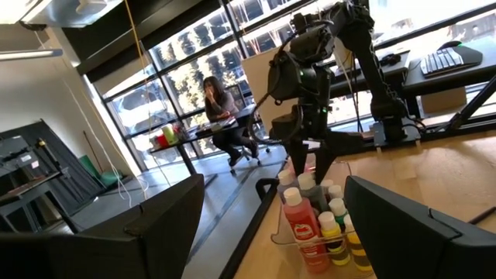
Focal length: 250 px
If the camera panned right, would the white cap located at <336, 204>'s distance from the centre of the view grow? no
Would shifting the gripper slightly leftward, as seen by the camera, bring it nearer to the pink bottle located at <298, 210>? no
